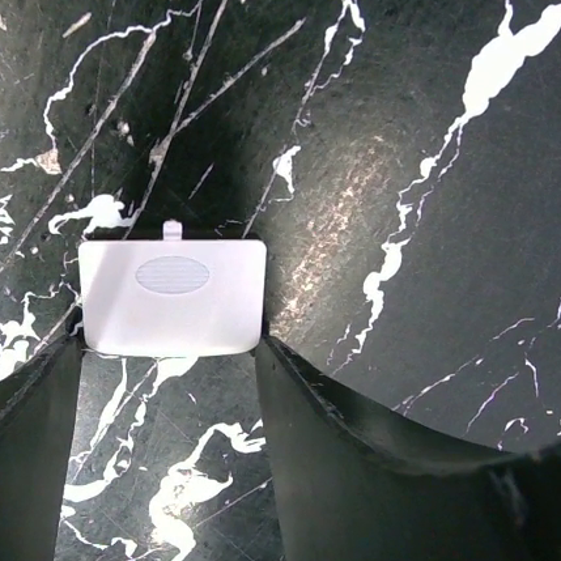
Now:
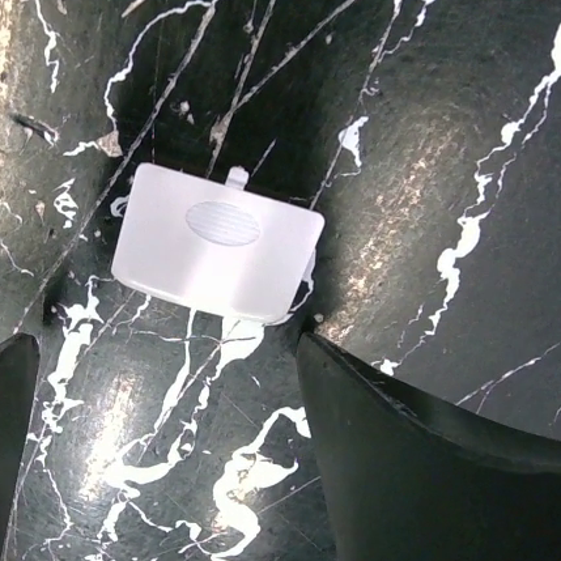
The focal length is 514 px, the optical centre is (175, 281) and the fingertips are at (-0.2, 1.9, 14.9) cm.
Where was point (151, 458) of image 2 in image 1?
[86, 475]
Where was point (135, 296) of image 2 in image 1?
[72, 313]
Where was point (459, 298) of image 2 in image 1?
[383, 319]
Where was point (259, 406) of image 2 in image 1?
[195, 422]
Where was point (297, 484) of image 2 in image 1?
[232, 498]
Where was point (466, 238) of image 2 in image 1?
[389, 263]
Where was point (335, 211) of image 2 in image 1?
[269, 234]
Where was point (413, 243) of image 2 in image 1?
[342, 267]
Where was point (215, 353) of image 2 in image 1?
[151, 371]
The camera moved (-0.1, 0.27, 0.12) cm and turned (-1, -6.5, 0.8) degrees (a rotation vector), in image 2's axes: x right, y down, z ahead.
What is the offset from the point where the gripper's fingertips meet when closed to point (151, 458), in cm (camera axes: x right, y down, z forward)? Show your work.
Match in image 1: (86, 475)
Lens distortion: small
With the camera's turn undone = (86, 475) rotated by (1, 6.5, -0.8) degrees = (148, 463)
Parallax in y = 463 - 458 = 5 px, too small to triangulate
Estimated depth ≈ 18.2 cm
Right of the camera = (x - centre x) × depth / focal length = (151 - 175) × 18.2 / 514 = -0.8 cm
Down from the camera = (y - centre y) × depth / focal length = (458 - 281) × 18.2 / 514 = 6.3 cm
From the fingertips = (right, down, depth) - fingertips = (-0.8, 6.3, 18.2) - (-0.2, 1.9, 14.9) = (-0.6, 4.4, 3.3) cm
Would closing now pinch that exact spot? no
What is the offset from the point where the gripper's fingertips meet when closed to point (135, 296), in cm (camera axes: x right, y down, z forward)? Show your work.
Match in image 1: (72, 313)
Lens distortion: small
With the camera's turn undone = (72, 313) rotated by (1, 6.5, -0.8) degrees = (132, 305)
Parallax in y = 305 - 296 = 9 px, too small to triangulate
Estimated depth ≈ 14.8 cm
Right of the camera = (x - centre x) × depth / focal length = (135 - 175) × 14.8 / 514 = -1.2 cm
Down from the camera = (y - centre y) × depth / focal length = (296 - 281) × 14.8 / 514 = 0.4 cm
From the fingertips = (right, down, depth) - fingertips = (-1.2, 0.4, 14.8) - (-0.2, 1.9, 14.9) = (-1.0, -1.5, -0.1) cm
Would closing now pinch that exact spot? maybe
